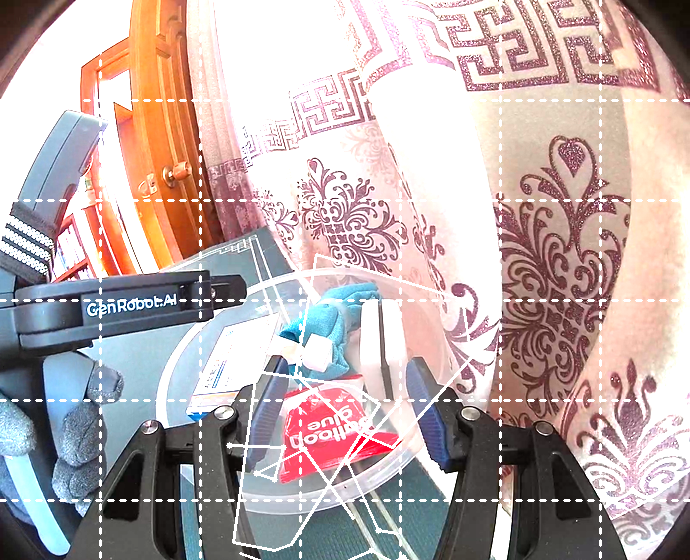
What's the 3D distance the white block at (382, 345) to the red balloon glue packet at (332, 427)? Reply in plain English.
Straight-line distance, the white block at (382, 345) to the red balloon glue packet at (332, 427): 5.6 centimeters.
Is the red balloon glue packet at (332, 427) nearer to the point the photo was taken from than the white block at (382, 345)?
yes
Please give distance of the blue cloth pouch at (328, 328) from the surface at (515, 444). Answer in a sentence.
The blue cloth pouch at (328, 328) and the surface at (515, 444) are 13.5 centimeters apart.
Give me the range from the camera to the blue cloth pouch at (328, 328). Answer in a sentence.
The photo places the blue cloth pouch at (328, 328) at a depth of 17.6 centimeters.
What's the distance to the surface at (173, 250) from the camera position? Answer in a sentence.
Measured from the camera, the surface at (173, 250) is 62.3 centimeters away.
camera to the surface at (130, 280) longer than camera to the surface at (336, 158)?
no
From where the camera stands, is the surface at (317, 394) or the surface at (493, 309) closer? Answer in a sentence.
Out of the surface at (317, 394) and the surface at (493, 309), closest to the camera is the surface at (493, 309).
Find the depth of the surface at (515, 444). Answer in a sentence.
The surface at (515, 444) lies at roughly 6.1 centimeters from the camera.
